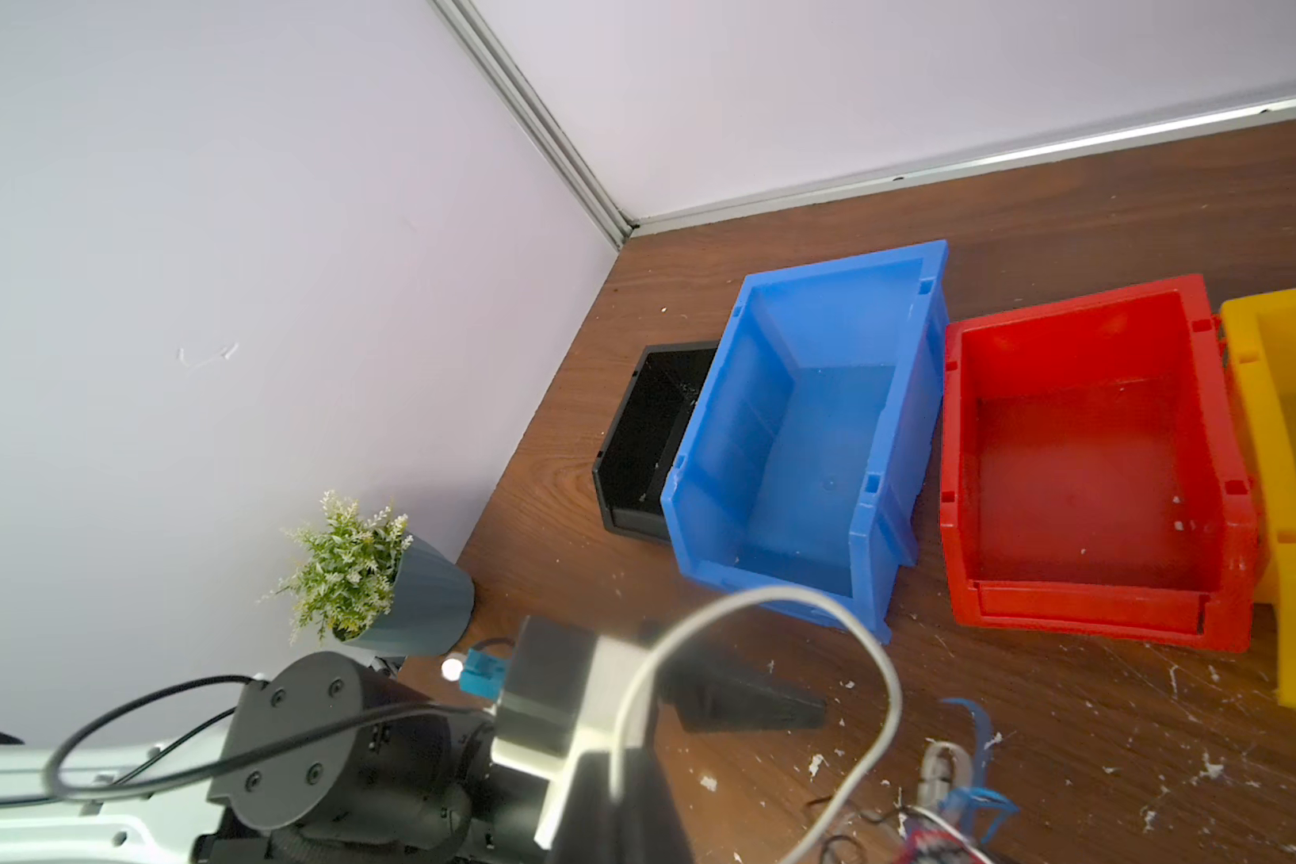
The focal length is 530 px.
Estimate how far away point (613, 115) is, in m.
0.689
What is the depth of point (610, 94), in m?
0.662
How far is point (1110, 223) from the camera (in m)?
0.417
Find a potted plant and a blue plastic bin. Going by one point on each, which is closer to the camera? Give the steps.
Potted plant: at (376, 586), depth ≈ 55.4 cm
Blue plastic bin: at (793, 483), depth ≈ 47.7 cm
Depths: 47.7 < 55.4
Closer to the camera: blue plastic bin
